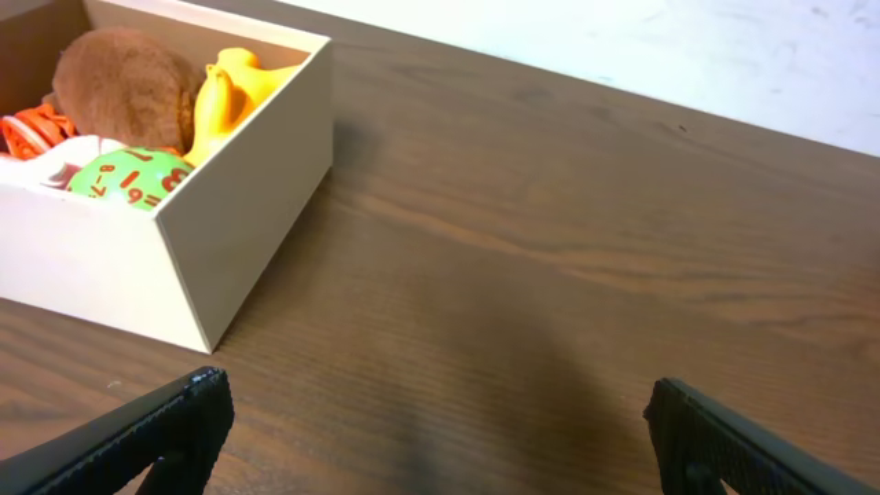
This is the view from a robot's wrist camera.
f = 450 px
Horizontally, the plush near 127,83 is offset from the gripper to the left.
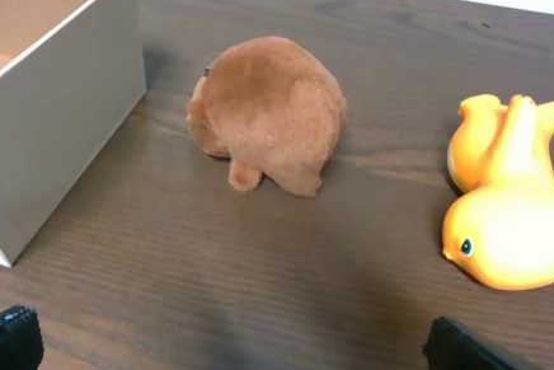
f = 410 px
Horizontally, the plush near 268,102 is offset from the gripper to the right.
